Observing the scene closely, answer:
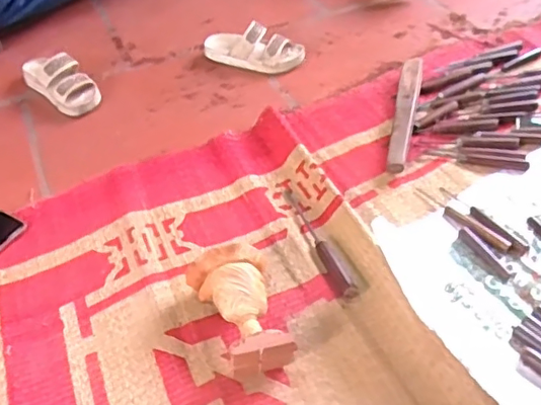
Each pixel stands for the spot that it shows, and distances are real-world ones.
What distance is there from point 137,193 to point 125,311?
9.35 inches

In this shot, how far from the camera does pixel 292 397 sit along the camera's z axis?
74.4 centimetres

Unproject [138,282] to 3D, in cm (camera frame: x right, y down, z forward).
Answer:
(-20.1, 12.2, 87.7)

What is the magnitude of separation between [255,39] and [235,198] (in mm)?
407

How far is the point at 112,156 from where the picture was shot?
1.08 meters

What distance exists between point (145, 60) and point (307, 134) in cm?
43.3

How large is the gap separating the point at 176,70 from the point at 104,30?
0.774 ft

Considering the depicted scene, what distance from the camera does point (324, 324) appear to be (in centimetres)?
80.7

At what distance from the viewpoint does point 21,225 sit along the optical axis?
3.122 feet

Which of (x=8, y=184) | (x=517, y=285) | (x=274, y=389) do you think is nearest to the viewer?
(x=274, y=389)

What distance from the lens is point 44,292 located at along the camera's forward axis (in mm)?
869

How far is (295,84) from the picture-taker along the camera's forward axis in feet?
3.93

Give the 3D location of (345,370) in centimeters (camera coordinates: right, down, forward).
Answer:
(9.9, 22.0, 75.9)

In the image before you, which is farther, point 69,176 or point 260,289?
point 69,176

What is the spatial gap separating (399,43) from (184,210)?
2.089 ft

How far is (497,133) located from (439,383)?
0.51 m

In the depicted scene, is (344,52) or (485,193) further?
(344,52)

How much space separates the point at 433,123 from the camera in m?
1.08

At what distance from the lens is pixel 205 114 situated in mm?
1165

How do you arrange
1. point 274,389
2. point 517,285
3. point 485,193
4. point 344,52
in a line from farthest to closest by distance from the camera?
point 344,52 → point 485,193 → point 517,285 → point 274,389

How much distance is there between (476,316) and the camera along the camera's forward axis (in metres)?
0.80

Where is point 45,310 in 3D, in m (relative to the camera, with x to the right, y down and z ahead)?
(-0.330, 0.158, 0.847)
